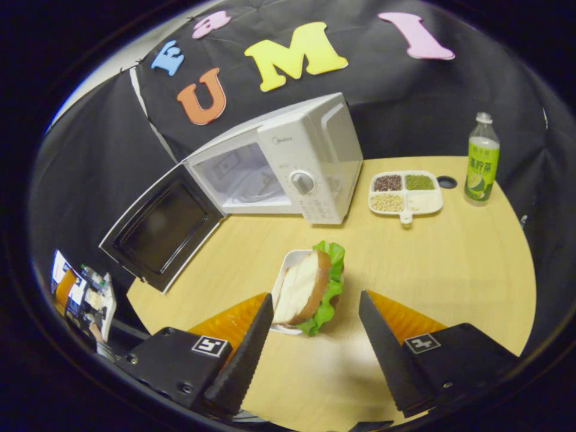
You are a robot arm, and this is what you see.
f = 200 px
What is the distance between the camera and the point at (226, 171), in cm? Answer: approx. 58.2 cm
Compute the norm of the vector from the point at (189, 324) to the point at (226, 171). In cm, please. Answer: approx. 50.8 cm
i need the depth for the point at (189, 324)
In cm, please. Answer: approx. 33.6 cm
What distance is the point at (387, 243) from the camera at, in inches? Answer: approx. 12.4 in
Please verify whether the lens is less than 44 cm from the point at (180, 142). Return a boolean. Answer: false
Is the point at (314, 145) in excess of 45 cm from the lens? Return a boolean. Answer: false
